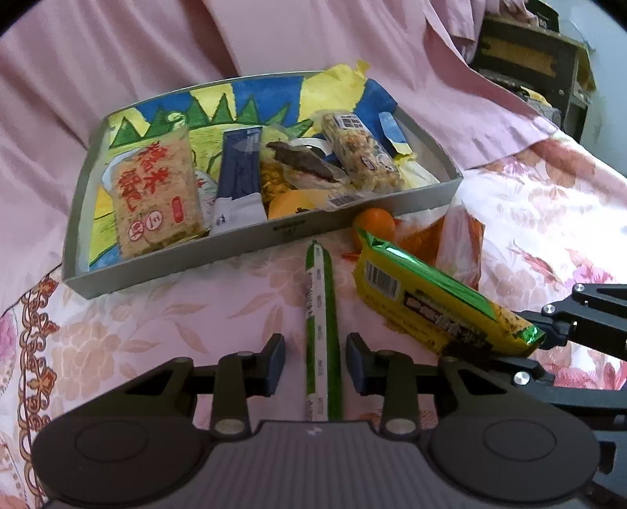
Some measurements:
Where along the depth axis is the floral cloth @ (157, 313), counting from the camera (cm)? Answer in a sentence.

Looking through the camera, the floral cloth @ (157, 313) is about 17.2 cm away.

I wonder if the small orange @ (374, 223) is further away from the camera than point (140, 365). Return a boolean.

True

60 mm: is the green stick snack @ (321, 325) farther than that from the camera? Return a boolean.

True

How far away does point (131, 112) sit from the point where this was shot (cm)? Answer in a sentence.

In camera coordinates, point (131, 112) has a depth of 27.4 cm.

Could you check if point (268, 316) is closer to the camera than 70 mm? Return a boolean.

False

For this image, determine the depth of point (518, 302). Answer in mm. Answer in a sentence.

In camera coordinates, point (518, 302) has a depth of 167 mm.

